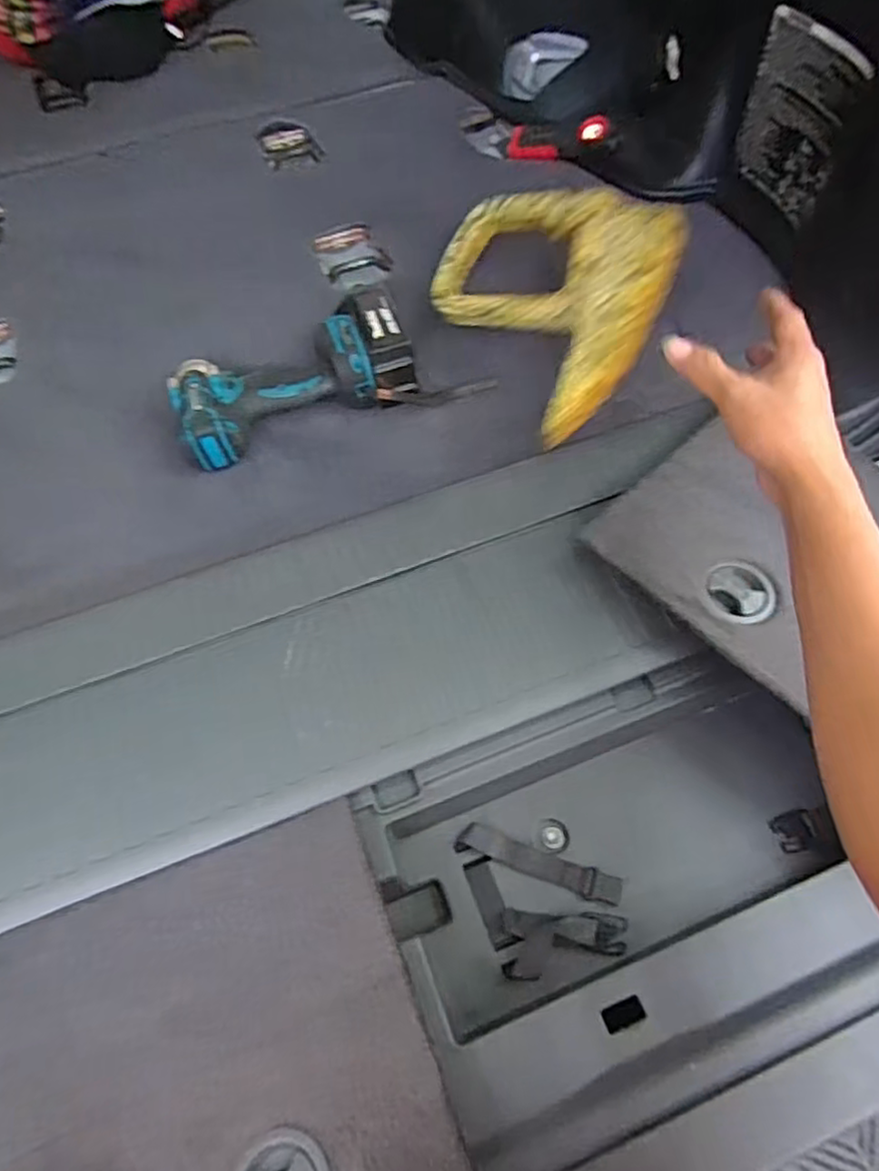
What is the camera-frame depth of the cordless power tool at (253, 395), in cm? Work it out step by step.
Edge pixels: (178, 433), (409, 340)
True size across the line of sight ≈ 25.5 cm
Apparent size = √((409 − 178)² + (433 − 340)²) = 249 px
Focal length ≈ 670 px
Distance from the camera = focal length × true size / apparent size = 670 × 25.5 / 249 = 68.6 cm
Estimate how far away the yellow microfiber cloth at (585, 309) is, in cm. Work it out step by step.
Edge pixels: (552, 190), (552, 450)
True size across the line of sight ≈ 27.1 cm
Apparent size = 450 − 190 = 260 px
Distance from the camera = focal length × true size / apparent size = 670 × 27.1 / 260 = 69.8 cm
